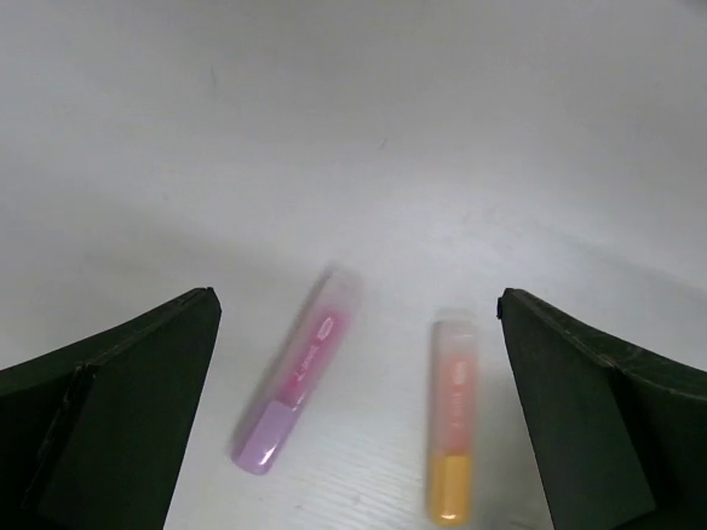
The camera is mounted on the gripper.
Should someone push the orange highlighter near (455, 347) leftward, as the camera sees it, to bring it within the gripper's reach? yes
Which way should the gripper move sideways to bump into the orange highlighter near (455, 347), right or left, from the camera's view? right
